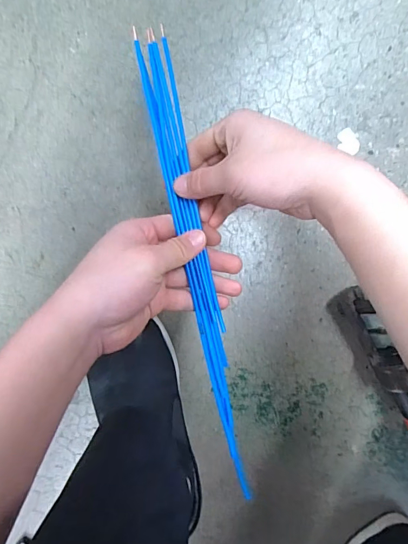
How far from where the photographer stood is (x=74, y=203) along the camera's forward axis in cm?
47.1

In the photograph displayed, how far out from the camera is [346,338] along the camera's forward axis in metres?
0.51

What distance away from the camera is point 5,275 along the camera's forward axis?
0.48 meters

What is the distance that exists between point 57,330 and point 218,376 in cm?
14.7

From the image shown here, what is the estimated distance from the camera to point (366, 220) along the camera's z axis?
0.27 metres

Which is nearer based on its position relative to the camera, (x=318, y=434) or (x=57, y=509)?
(x=57, y=509)

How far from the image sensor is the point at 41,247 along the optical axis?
475 mm

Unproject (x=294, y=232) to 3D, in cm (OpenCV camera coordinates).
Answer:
(11.1, -4.8, 49.0)

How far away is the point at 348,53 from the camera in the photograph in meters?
0.47

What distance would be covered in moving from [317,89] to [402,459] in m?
0.49

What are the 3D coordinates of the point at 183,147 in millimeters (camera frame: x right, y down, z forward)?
(-18, -109, 353)

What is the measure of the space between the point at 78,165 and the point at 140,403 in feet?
0.92

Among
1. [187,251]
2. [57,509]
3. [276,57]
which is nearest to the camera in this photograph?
[57,509]

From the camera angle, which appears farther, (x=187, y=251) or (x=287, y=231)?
(x=287, y=231)

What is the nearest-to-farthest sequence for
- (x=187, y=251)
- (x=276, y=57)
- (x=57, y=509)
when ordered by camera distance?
(x=57, y=509)
(x=187, y=251)
(x=276, y=57)

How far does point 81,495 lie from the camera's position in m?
0.27

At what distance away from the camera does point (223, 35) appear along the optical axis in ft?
1.50

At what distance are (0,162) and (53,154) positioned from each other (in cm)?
6.1

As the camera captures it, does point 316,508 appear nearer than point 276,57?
No

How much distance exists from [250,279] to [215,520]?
0.33m

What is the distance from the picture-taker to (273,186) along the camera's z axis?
0.29 meters

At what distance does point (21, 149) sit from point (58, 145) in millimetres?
42

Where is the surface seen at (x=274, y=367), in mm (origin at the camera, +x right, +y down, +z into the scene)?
(90, 123, 513)
